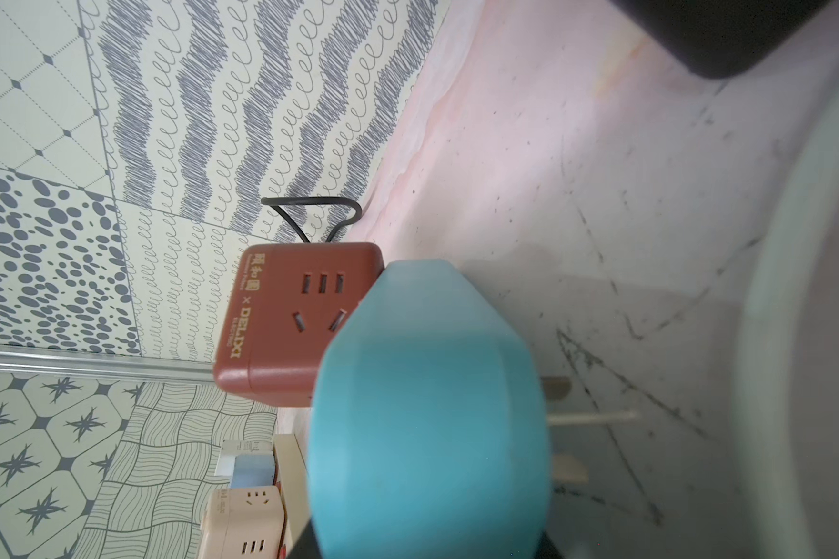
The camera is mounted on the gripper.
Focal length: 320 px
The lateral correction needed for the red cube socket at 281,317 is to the left.
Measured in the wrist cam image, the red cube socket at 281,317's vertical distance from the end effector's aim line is one inch up.
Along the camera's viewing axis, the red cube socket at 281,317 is four inches out.
